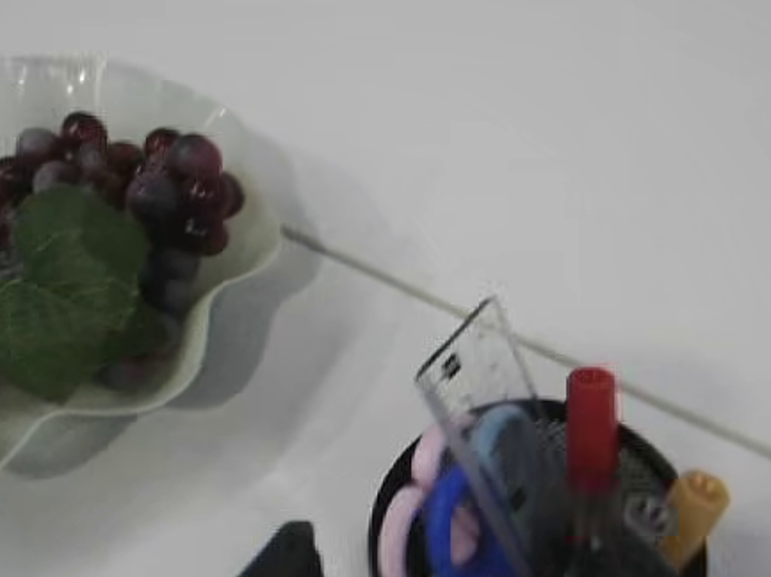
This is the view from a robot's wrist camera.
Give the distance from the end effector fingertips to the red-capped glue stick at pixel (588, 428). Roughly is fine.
approx. 9 cm
